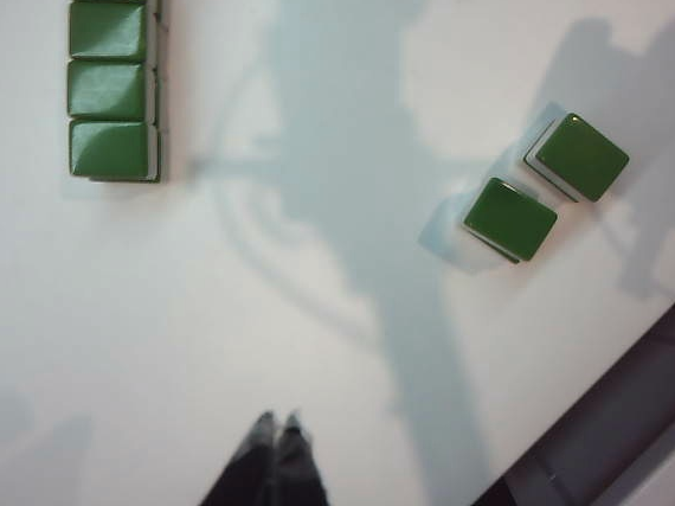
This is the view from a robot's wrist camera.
the tile near (506, 218) width, estimated (centimeters):
4.3
depth of the tile near (506, 218) (centimeters):
30.7
